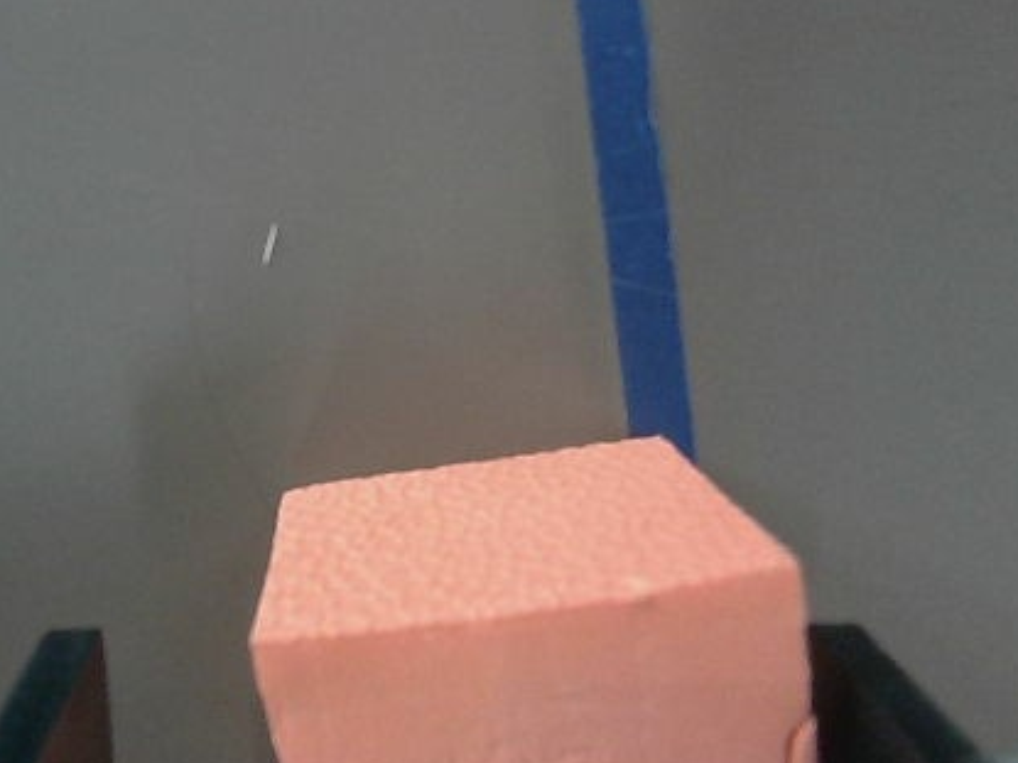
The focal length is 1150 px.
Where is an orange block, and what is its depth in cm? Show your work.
Position in the image: (533, 673)
Edge pixels: (278, 753), (808, 699)
Size in pixels = √((808 - 278)² + (753 - 699)²) = 533 px
Actual size ≈ 5.6 cm
Depth = focal length × actual size / size in pixels = 1150 × 5.6 / 533 = 12.1 cm
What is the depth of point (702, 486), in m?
0.15
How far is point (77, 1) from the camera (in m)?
0.17
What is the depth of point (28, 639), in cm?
18.4
